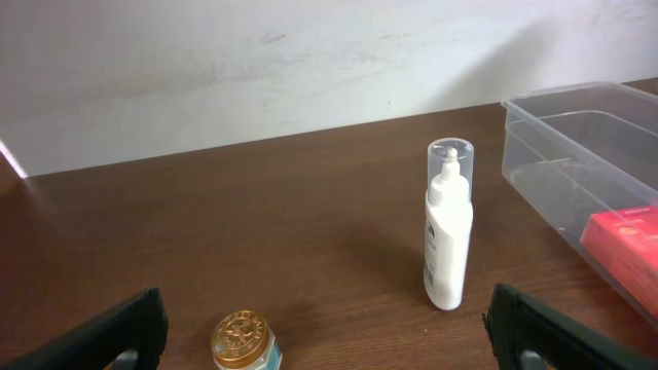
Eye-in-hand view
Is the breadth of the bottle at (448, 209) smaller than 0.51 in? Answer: No.
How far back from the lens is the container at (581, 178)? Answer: That's 11.2 in.
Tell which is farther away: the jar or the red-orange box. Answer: Looks like the red-orange box.
